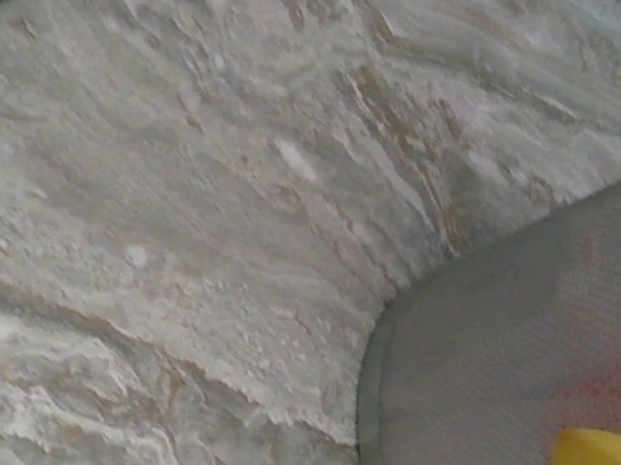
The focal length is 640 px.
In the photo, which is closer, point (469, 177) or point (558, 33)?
point (469, 177)

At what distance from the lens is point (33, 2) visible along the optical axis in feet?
1.001

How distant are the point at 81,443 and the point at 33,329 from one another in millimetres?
52

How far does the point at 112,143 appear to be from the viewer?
0.307 metres

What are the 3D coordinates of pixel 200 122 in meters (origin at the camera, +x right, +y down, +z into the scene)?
(-0.060, -0.059, 0.339)

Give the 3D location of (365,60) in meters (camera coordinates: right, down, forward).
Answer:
(0.035, -0.112, 0.423)

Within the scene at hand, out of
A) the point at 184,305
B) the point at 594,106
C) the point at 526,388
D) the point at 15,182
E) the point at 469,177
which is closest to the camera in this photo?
the point at 526,388

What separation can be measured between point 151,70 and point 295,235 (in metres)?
0.118

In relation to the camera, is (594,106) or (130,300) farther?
(594,106)

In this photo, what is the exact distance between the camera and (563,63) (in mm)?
550

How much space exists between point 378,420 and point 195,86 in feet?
0.657

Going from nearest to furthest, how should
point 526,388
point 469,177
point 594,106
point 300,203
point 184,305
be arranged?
point 526,388 → point 184,305 → point 300,203 → point 469,177 → point 594,106

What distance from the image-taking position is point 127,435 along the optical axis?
269 millimetres

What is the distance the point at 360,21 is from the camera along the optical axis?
1.419ft

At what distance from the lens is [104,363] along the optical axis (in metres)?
0.273

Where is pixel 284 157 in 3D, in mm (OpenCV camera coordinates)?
(-15, -42, 363)

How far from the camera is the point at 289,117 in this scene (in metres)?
0.373

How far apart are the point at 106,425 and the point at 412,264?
0.668 ft

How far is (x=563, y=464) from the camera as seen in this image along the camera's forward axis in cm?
9.4

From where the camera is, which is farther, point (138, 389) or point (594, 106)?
point (594, 106)

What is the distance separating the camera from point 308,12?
0.409 m

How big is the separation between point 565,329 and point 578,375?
20 mm

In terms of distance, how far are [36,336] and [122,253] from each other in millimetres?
55
